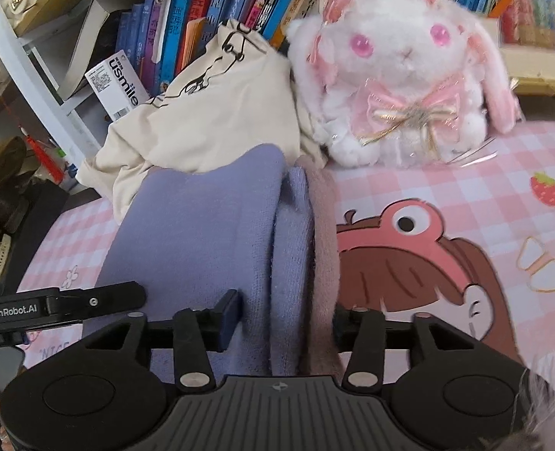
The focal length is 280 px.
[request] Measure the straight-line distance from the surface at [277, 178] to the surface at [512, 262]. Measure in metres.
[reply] approximately 0.171 metres
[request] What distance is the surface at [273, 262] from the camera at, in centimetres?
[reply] approximately 12.9 centimetres
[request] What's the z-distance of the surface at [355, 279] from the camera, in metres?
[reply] approximately 0.186 metres
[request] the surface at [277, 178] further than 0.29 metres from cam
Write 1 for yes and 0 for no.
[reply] 0
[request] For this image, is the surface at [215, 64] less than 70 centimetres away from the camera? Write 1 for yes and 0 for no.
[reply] 1
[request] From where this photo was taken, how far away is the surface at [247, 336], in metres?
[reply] approximately 0.116 metres
